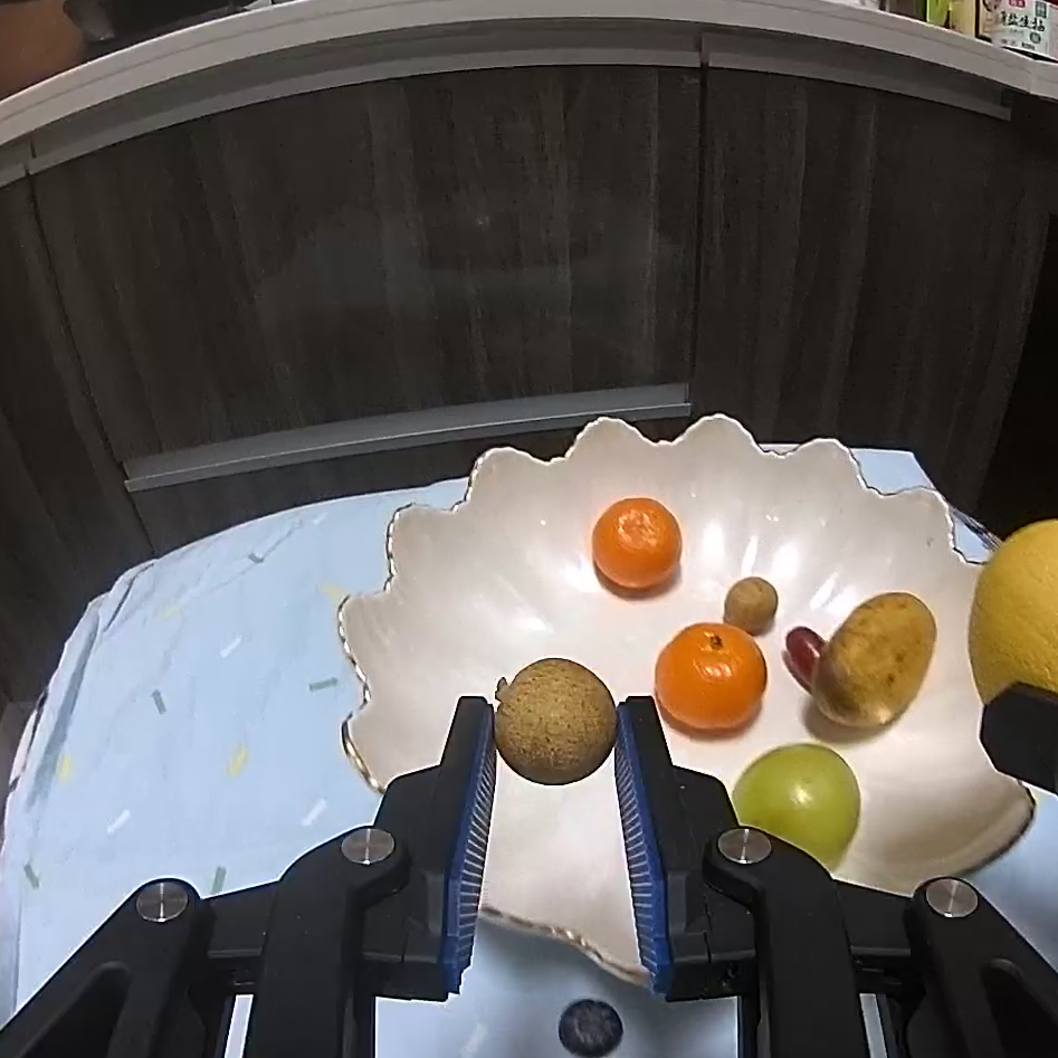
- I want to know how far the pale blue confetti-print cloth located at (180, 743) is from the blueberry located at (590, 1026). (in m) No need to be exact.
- Roughly 0.22 metres in a straight line.
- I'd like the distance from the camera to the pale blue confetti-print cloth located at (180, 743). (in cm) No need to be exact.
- About 28 centimetres.
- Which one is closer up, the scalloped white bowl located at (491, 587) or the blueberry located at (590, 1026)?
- The nearer one is the blueberry.
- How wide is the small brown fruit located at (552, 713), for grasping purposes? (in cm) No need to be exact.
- Probably around 2 centimetres.
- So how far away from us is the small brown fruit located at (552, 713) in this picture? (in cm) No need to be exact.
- It's about 11 centimetres away.
